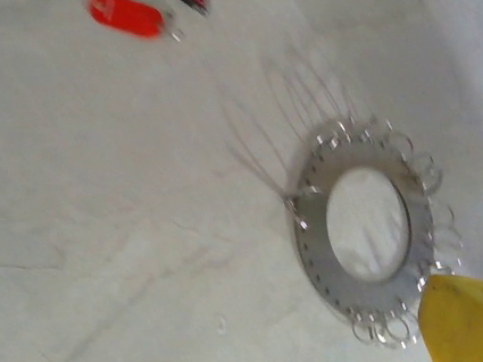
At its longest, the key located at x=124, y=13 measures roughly 2.3 inches.
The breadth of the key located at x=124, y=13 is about 0.9 inches.
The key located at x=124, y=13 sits 11.1 inches from the camera.
